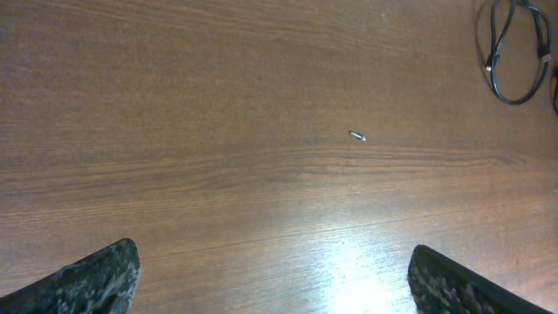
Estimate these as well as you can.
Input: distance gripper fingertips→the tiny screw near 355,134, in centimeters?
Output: 30
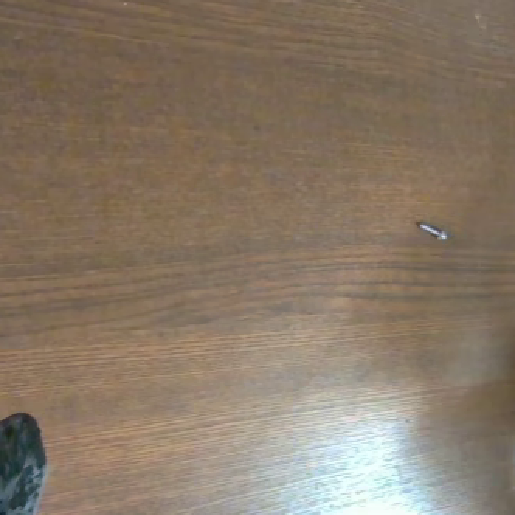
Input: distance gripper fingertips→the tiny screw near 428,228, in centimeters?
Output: 30
